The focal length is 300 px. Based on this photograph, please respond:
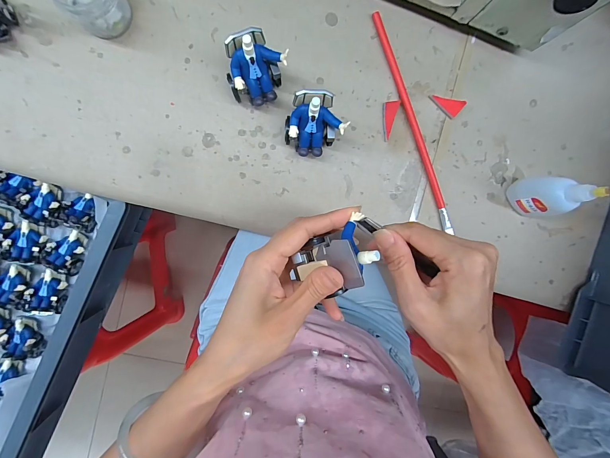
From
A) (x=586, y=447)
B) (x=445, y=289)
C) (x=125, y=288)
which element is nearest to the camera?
(x=445, y=289)

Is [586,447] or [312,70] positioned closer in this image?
[312,70]

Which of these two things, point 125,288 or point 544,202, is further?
point 125,288

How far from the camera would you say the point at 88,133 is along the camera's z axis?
29.1cm

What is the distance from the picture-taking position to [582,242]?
357 mm

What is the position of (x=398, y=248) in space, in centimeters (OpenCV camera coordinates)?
(6.7, 1.4, 21.6)

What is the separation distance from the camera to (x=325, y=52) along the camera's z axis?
0.313 m

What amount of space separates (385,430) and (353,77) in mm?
326

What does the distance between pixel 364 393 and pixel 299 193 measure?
201mm

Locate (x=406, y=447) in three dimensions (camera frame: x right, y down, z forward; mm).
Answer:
(73, 156, 215)

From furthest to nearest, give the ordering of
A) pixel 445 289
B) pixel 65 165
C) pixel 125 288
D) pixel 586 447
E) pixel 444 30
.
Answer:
pixel 125 288 → pixel 586 447 → pixel 444 30 → pixel 65 165 → pixel 445 289

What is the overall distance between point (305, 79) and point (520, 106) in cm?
24.7

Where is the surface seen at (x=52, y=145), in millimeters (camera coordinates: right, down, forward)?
(-242, -80, 287)

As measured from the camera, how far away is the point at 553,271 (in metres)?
0.354

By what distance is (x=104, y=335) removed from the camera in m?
0.647

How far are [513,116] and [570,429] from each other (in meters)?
0.539

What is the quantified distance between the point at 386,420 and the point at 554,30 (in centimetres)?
39.0

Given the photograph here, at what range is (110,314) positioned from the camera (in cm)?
100.2

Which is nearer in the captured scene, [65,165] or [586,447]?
[65,165]

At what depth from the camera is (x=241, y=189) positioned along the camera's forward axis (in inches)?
12.19

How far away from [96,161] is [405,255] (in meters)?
0.298

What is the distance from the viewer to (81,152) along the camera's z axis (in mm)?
290

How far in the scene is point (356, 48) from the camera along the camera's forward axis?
1.033 feet
